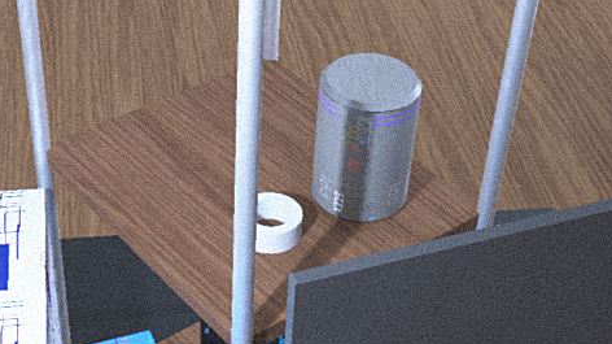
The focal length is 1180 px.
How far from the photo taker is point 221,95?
102.8cm

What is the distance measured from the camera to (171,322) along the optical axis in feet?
4.063

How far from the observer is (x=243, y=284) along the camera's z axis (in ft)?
2.479

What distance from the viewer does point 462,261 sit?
0.581 meters

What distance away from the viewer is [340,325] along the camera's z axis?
574 mm

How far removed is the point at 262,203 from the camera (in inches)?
35.04

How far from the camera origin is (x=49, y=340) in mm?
872

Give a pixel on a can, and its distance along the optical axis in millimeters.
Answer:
(364, 136), 849 millimeters
